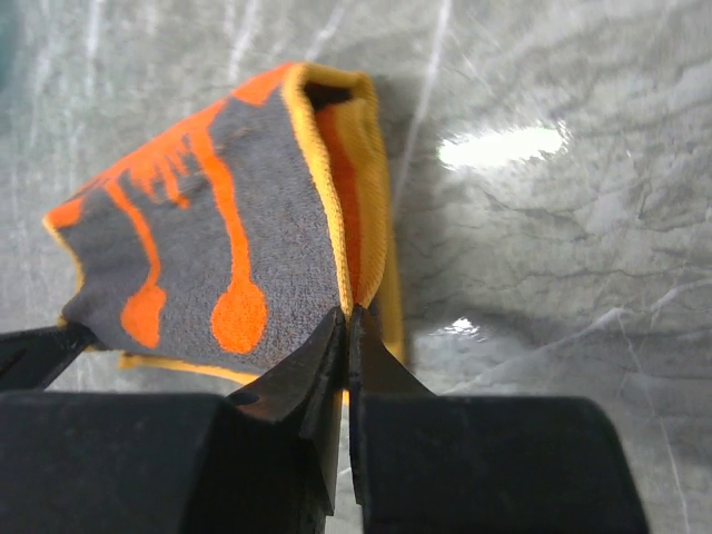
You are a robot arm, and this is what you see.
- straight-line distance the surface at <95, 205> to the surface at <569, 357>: 26 cm
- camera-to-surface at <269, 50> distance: 19 cm
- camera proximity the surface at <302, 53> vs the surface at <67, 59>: the surface at <302, 53>
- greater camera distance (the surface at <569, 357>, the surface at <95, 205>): the surface at <95, 205>
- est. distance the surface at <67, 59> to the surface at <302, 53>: 24 cm
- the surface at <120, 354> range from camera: 34 cm
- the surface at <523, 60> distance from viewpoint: 13 cm
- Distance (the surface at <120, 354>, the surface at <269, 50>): 26 cm
